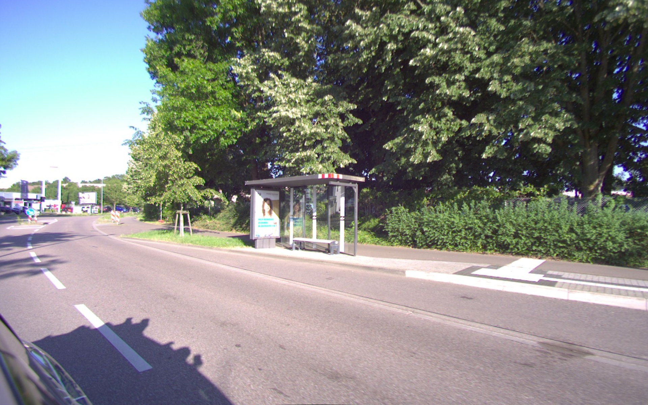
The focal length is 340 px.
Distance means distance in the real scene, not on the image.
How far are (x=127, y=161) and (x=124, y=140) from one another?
2286 cm

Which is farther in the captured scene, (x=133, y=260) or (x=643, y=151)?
(x=643, y=151)

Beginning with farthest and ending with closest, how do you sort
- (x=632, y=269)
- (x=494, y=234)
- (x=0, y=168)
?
1. (x=0, y=168)
2. (x=494, y=234)
3. (x=632, y=269)

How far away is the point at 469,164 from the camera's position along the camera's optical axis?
14.1 meters

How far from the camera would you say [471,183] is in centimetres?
1389

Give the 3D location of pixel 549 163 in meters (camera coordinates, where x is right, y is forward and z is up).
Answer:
(10.17, 14.88, 1.62)

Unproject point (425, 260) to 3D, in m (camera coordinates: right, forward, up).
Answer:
(3.04, 9.64, -1.65)

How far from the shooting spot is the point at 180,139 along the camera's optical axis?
1469 centimetres

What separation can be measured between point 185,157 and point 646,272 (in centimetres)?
1683

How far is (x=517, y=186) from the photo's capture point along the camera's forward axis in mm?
12719

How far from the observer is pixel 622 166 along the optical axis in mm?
12038

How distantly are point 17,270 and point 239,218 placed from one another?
12.5 metres

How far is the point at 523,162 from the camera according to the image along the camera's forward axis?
41.4ft

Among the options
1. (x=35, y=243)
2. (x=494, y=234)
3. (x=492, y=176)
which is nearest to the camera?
(x=494, y=234)

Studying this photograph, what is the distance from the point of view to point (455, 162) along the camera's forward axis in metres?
13.0

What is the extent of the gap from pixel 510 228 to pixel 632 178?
713cm

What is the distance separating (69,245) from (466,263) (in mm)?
16293

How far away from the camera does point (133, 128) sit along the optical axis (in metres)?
14.5

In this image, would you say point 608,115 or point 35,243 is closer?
point 608,115

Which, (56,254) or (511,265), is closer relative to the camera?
(511,265)

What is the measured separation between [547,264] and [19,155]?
63.8 m

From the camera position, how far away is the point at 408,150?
1127cm

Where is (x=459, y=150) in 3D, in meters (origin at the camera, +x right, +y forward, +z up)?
(5.64, 13.47, 1.98)
